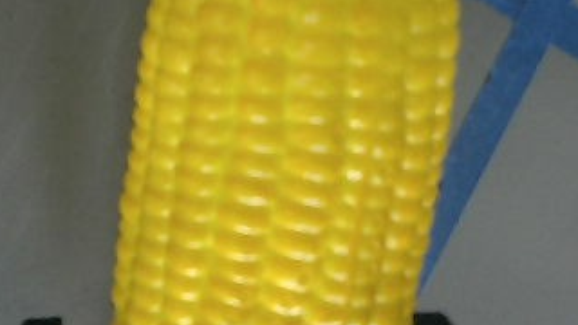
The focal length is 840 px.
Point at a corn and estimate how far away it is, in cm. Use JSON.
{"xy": [298, 49], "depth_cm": 12.0}
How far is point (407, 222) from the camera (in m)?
0.128
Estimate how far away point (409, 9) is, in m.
0.122
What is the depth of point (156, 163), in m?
0.129
